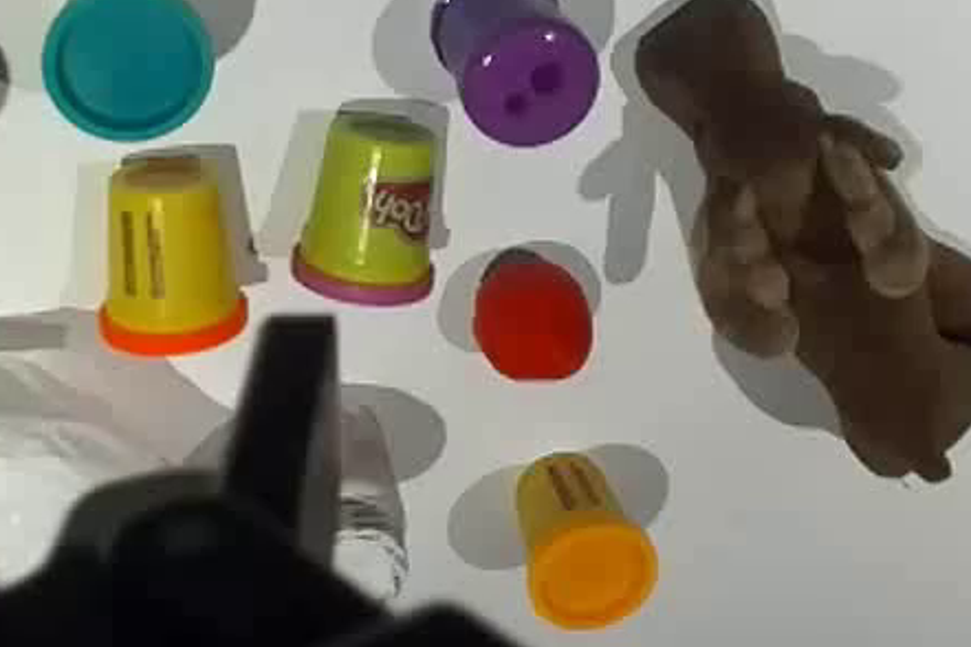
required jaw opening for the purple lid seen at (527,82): 4.4 cm.
